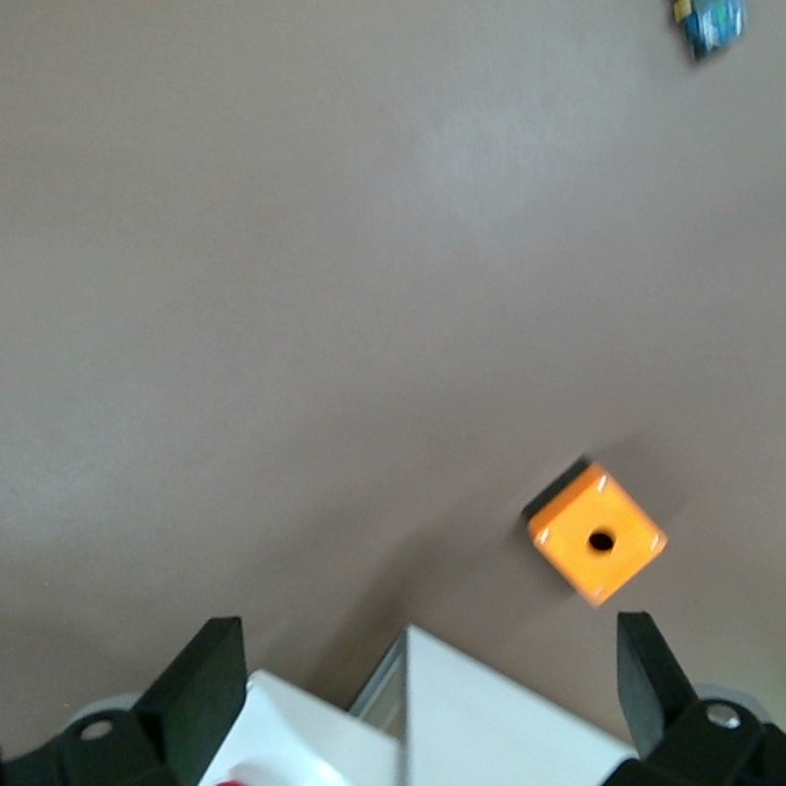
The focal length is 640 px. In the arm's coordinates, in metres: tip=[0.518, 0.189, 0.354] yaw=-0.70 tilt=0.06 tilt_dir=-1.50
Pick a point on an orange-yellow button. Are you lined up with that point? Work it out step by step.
Orange-yellow button: at (587, 524)
Going straight down, the gripper lands at: (436, 400)
Error right in the image: about 0.111 m
Error up in the image: about -0.087 m
Image right, in the arm's axes = (cos(yaw), sin(yaw)) = (cos(-0.70), sin(-0.70)) = (0.765, -0.644)
Image up, in the arm's axes = (-sin(yaw), cos(yaw)) = (0.644, 0.765)
Move = error right * image right + error up * image up = 0.111 * (0.765, -0.644) + (-0.087) * (0.644, 0.765) = (0.029, -0.138) m
Goal = tip + move = (0.518, 0.189) + (0.029, -0.138) = (0.547, 0.051) m
Length of the move = sqrt(0.029^2 + (-0.138)^2) = 0.141 m
Lined up (within 0.02 m)? 0.141 >= 0.02, so no
